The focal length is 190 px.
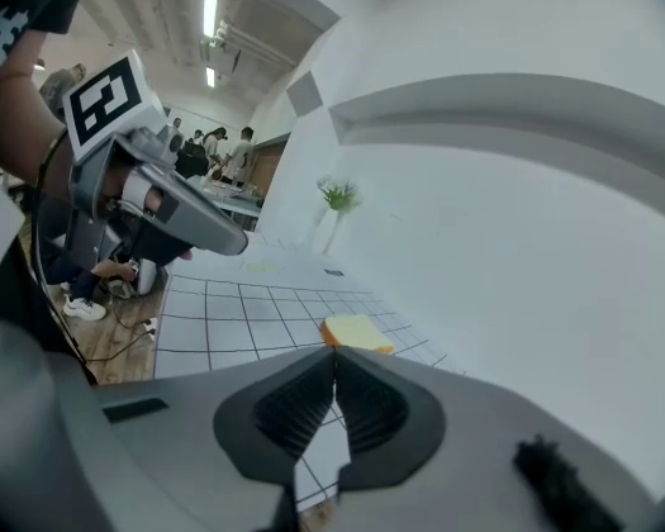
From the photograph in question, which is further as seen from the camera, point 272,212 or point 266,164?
point 266,164

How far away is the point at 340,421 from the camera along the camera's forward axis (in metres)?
0.226

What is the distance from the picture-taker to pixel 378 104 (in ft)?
2.056

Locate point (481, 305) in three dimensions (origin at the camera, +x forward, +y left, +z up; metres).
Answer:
(0.404, -0.373, -0.107)

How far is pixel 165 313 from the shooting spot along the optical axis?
0.820ft

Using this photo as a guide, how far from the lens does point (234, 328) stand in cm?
30.0

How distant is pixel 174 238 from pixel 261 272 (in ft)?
1.215

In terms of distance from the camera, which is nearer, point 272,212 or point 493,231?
point 493,231

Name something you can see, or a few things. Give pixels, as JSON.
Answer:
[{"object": "bread", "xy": [359, 333]}]

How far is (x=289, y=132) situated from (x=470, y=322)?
5.598ft

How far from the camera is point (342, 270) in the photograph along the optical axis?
0.776 meters

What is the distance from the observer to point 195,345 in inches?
9.31

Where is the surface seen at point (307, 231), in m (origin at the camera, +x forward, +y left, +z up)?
(1.123, 0.152, 0.208)

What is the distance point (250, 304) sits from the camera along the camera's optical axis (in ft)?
1.210

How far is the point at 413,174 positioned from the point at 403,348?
557 mm

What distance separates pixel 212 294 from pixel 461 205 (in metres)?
0.654

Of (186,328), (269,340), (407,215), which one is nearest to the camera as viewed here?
(186,328)

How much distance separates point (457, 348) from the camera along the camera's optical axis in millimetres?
437
